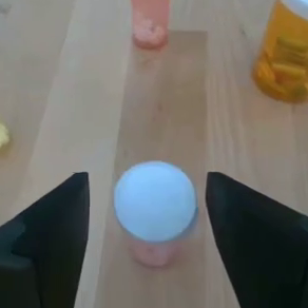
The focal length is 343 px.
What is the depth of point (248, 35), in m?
0.218
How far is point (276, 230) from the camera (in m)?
0.068
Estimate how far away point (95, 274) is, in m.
0.155
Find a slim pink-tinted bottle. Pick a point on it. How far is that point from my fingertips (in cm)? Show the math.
Where the fingertips would meet: pixel (150, 189), depth ≈ 11.0 cm
Slim pink-tinted bottle: pixel (154, 208), depth ≈ 10.5 cm
Ahead = object depth − fingertip depth = 10.5 − 11.0 = -0.5 cm
Right of the fingertips ≈ 0.1 cm
Down from the fingertips ≈ 0.5 cm
Straight-line distance = √(ahead² + right² + down²) = √((-0.5)² + 0.1² + 0.5²) = 0.7 cm
